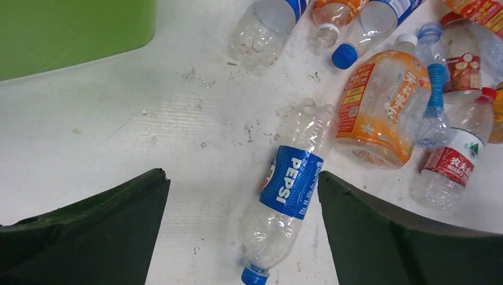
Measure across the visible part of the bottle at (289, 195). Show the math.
Real size ≈ 5.4 cm
Edge pixels: (265, 186), (308, 202)
Size in the image = √((308 − 265)² + (202 − 186)²) = 46 px
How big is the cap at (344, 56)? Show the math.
Real size ≈ 2.9 cm
Edge pixels: (336, 48), (352, 63)
Size in the image = √((352 − 336)² + (63 − 48)²) = 22 px
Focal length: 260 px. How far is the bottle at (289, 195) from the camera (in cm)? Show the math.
Distance = focal length × real size / size in the image = 260 × 5.4 / 46 = 30.5 cm
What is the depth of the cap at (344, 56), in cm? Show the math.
Distance = focal length × real size / size in the image = 260 × 2.9 / 22 = 34.3 cm
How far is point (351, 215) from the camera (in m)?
0.10
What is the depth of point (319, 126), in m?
0.31
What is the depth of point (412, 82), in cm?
33.2
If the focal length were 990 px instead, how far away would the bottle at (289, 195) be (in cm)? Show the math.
Distance = focal length × real size / size in the image = 990 × 5.4 / 46 = 116.2 cm
